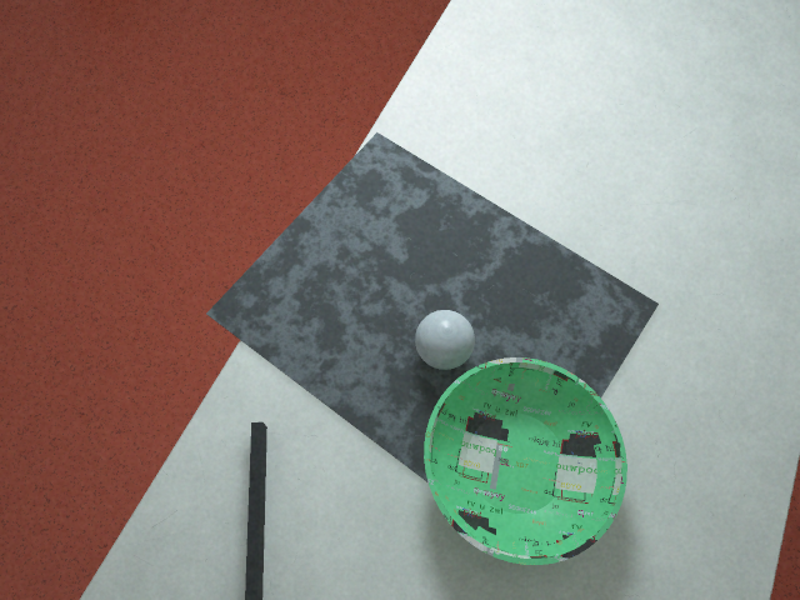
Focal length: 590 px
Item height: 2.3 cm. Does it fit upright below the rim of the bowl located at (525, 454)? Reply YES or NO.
YES.
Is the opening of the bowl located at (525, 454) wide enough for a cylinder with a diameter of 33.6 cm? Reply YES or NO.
NO.
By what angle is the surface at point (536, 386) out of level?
45 degrees.
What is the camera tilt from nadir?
23 degrees.
